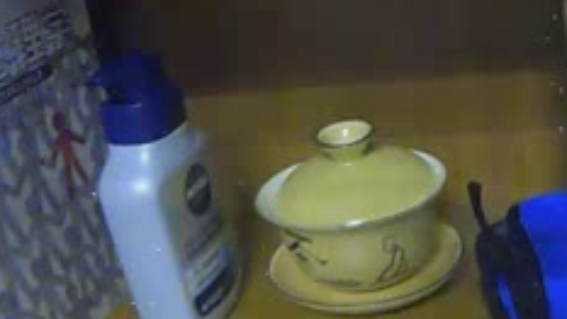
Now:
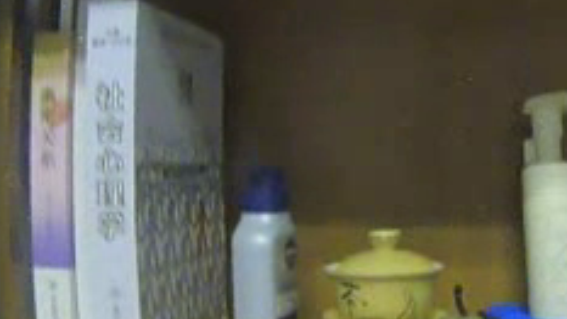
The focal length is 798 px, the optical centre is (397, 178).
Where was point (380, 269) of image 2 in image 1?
[340, 206]
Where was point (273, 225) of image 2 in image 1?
[158, 158]
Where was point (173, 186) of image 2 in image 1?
out of view
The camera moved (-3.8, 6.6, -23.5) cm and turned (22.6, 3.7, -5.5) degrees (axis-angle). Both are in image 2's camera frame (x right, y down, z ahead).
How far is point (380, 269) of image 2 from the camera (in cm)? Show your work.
In image 1: (340, 206)
Lens distortion: too large to triangulate
Depth: about 52.0 cm
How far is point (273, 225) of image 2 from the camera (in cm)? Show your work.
In image 1: (158, 158)
Lens distortion: too large to triangulate
Depth: about 51.5 cm
